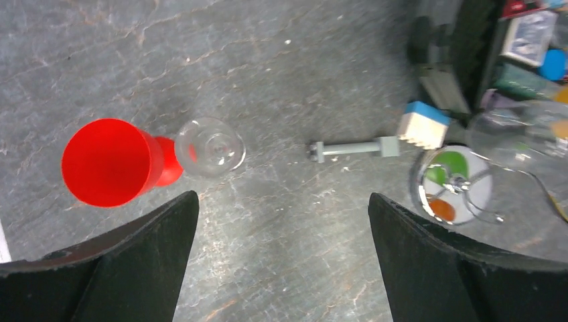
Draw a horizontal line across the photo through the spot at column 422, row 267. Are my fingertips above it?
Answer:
Yes.
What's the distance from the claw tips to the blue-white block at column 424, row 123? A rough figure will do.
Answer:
Something like 39 cm.
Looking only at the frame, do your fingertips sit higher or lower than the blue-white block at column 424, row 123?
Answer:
In the frame, the fingertips appear lower than the blue-white block at column 424, row 123.
